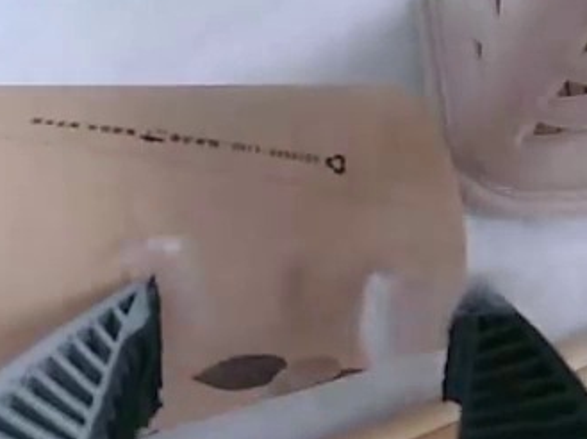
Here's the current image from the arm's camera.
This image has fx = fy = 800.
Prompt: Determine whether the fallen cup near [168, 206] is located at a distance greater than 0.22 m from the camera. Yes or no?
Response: No.

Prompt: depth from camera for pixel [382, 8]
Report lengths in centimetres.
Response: 20.5 cm.

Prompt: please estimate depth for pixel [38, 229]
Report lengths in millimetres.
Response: 115 mm.

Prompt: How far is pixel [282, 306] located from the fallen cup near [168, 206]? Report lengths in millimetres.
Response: 25 mm.

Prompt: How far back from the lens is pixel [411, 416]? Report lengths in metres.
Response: 0.172 m.

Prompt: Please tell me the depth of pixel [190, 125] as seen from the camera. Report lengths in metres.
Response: 0.129 m.

